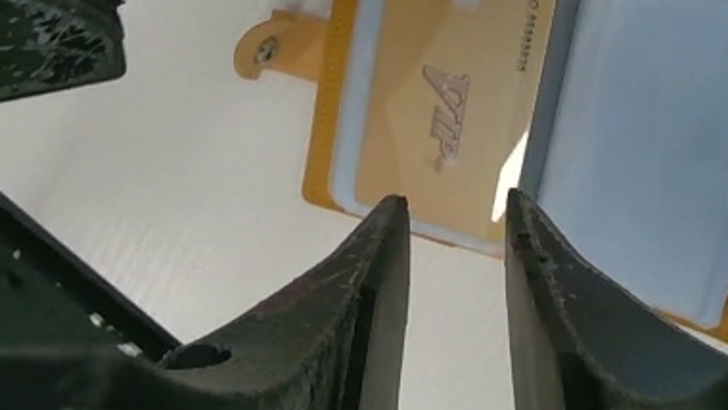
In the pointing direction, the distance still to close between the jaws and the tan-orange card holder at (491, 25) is 8.8 cm.
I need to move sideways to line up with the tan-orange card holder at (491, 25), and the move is 0.8 cm to the right.
